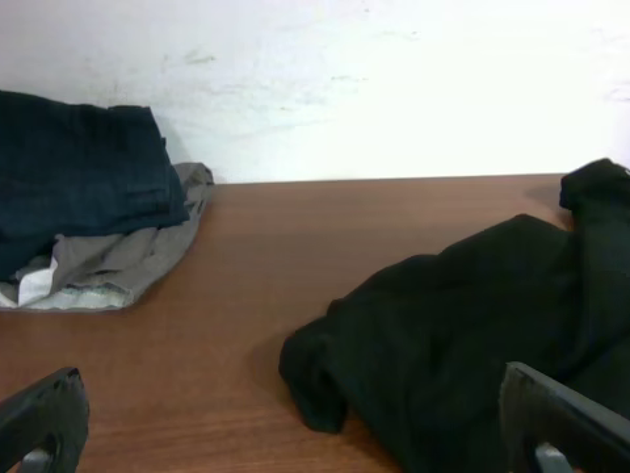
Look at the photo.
Q: How far off is the spot at [265, 92] from whoever took this picture? I need it in mm. Tell me briefly.
A: Somewhere near 559mm.
Q: The spot at [465, 66] and the spot at [442, 373]: which one is nearer to the camera? Tell me briefly.
A: The spot at [442, 373], it seems.
Q: If I drew a straight line from the spot at [530, 235] to the spot at [442, 373], how long would it be? I need it in mm. Tell me briefly.
A: Roughly 238mm in a straight line.
